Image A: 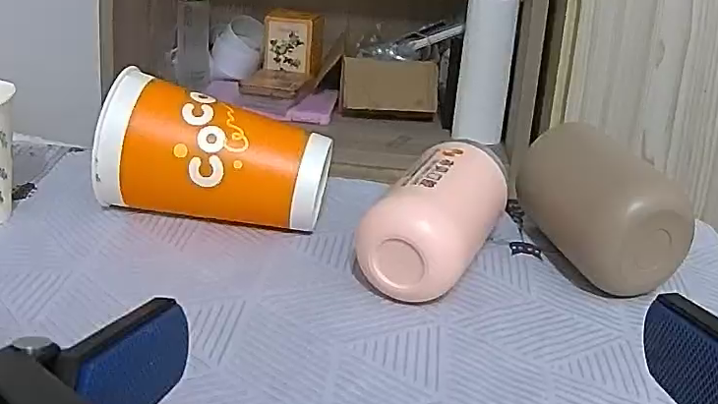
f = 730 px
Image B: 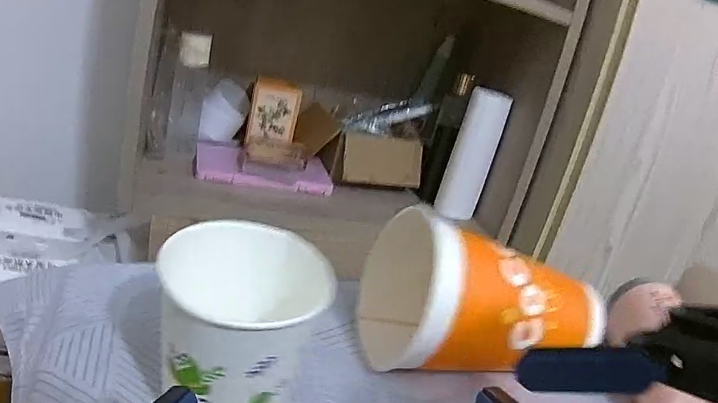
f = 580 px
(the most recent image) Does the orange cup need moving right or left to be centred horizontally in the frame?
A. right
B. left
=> B
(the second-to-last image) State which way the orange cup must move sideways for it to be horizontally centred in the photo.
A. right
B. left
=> A
